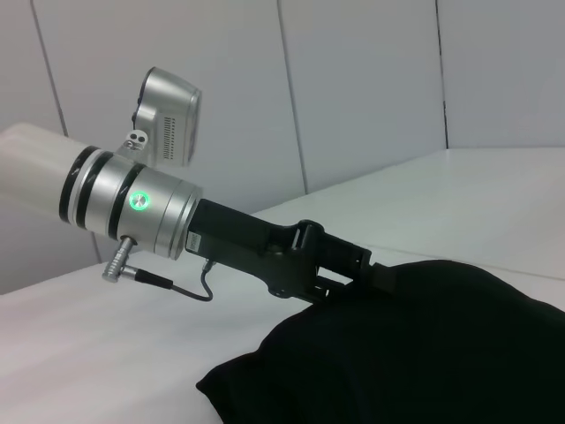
Which is at a greater distance from the camera, point (45, 109) or point (33, 388)?
That would be point (45, 109).

Depth of point (442, 215) from the viewer (m)?
The depth is 0.724 m.

Determine whether point (249, 301) is located at a distance greater than 0.2 m from the camera. Yes or no?
Yes.

Point (259, 147) from point (499, 185), distance (m)?
I get 0.401 m.

